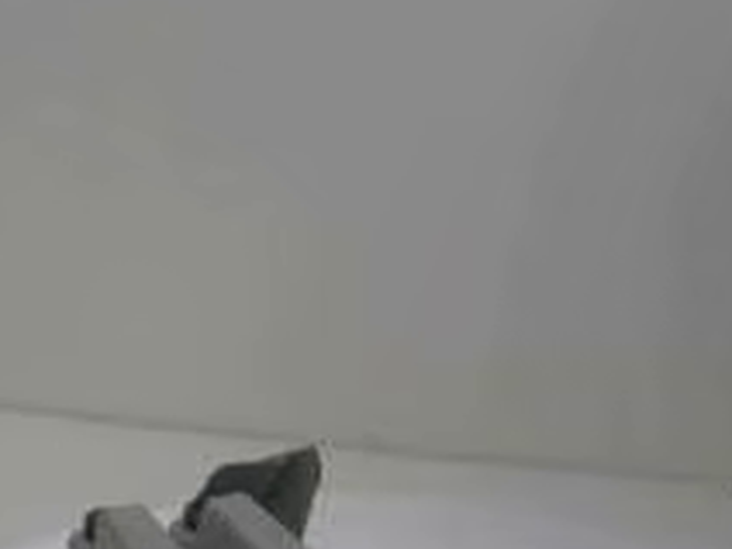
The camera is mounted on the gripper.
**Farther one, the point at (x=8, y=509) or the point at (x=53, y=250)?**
point at (x=53, y=250)

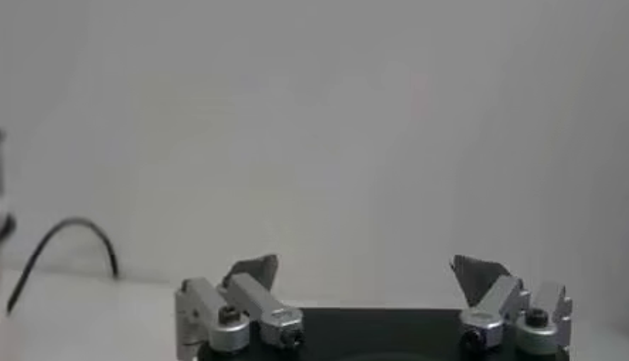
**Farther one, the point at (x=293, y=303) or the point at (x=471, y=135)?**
point at (x=293, y=303)

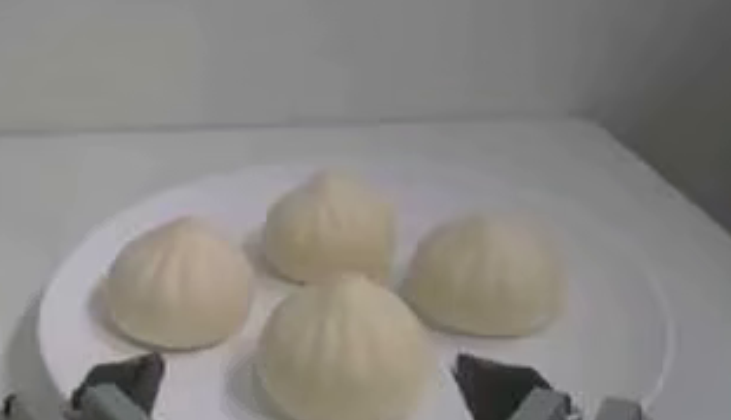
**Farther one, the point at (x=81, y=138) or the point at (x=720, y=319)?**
point at (x=81, y=138)

